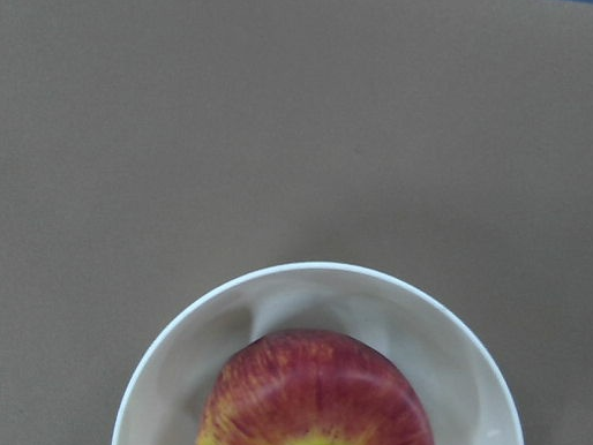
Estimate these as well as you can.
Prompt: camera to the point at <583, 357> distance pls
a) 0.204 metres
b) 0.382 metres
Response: a) 0.204 metres

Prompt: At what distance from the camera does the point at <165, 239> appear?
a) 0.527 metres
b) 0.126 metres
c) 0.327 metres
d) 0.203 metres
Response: d) 0.203 metres

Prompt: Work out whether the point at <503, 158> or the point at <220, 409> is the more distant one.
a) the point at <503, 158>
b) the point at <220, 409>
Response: a) the point at <503, 158>

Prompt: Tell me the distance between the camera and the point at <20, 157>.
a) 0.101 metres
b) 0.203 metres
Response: b) 0.203 metres

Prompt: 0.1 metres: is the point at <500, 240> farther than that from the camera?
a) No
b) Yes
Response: b) Yes

